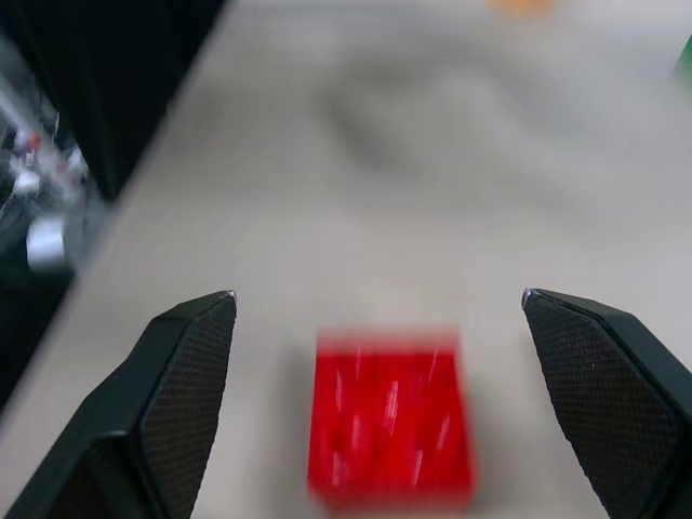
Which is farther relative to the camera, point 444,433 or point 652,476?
point 444,433

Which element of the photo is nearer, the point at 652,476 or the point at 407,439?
the point at 652,476

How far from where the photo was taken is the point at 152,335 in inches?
2.81

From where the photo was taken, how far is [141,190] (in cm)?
18.7

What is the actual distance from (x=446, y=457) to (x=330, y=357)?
0.111ft

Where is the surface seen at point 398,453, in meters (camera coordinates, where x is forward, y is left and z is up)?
(0.088, -0.012, -0.040)

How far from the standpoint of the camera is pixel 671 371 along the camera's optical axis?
6.3 centimetres

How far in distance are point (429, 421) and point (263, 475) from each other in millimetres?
37

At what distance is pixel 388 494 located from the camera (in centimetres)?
8.4

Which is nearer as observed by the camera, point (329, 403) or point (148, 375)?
point (148, 375)

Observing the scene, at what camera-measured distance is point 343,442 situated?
91 millimetres

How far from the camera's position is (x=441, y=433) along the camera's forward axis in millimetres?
88

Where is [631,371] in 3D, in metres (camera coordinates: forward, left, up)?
(0.064, -0.044, -0.017)

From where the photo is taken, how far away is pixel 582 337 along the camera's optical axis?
0.253 feet

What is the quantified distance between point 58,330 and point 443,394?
0.413ft

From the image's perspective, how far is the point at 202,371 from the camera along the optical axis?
0.254 ft

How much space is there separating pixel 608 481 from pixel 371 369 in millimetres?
49

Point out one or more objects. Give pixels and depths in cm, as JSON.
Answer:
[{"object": "block", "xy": [391, 415], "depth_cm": 9.3}]
